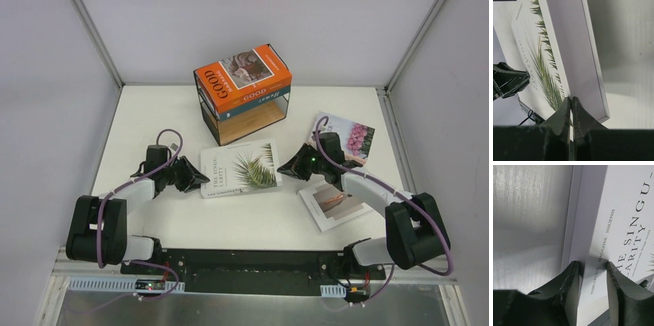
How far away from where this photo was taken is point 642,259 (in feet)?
0.635

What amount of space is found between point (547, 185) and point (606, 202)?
47 mm

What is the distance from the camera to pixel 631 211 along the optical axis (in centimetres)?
13.4

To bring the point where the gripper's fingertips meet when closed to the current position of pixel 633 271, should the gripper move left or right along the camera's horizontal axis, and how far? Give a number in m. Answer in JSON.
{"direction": "right", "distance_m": 0.063}

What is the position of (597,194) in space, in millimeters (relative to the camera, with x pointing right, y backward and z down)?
(19, -110, -39)

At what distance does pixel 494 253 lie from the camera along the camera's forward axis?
4.38 inches

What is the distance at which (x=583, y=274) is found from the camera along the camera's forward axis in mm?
137

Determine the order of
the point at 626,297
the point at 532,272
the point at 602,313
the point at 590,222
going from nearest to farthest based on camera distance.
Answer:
the point at 626,297, the point at 590,222, the point at 532,272, the point at 602,313

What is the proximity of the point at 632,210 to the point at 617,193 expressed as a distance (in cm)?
3.0

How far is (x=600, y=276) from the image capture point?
0.154 meters

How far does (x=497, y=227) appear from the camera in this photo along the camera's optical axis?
0.105m

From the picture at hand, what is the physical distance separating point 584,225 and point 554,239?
3.4cm

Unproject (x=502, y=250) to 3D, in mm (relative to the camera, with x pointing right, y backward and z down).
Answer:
(-51, -114, 3)

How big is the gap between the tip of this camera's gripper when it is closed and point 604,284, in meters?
0.036

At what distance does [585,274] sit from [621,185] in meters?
0.085

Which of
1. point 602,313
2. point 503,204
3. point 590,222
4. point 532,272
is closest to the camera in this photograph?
point 503,204

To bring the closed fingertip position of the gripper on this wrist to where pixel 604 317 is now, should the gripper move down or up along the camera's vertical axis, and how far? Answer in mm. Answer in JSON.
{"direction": "down", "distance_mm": 190}

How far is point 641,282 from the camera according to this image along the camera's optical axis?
1.797ft

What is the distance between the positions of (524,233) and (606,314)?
37.4 centimetres

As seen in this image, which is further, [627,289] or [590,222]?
[590,222]

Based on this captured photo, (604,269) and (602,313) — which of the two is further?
(602,313)

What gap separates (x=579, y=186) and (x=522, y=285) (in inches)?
4.07

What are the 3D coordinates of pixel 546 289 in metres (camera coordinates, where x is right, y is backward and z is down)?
(-0.014, -0.079, 0.023)

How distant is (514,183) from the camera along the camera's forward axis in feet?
0.328

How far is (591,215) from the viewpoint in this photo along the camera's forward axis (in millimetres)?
119

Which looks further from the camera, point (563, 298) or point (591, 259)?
point (591, 259)

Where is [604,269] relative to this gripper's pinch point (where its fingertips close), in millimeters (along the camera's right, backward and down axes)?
(13, -4, 5)
